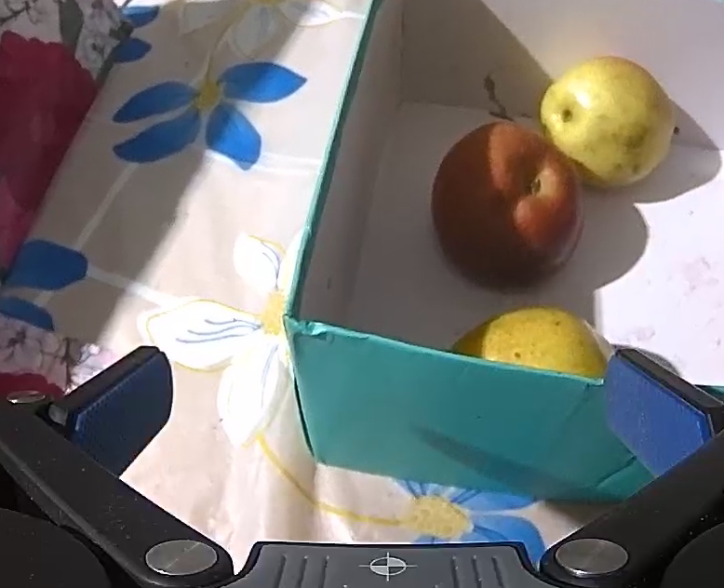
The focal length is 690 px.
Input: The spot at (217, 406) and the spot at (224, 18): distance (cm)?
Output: 25.6 cm.
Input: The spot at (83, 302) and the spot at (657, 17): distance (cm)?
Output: 29.8 cm.
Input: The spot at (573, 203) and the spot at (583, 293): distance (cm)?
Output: 4.7 cm.
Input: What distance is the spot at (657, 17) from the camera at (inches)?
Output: 11.3 in.
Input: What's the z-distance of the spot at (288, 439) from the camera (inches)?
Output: 10.3 in.
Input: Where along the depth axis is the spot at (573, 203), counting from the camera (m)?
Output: 0.277 m.
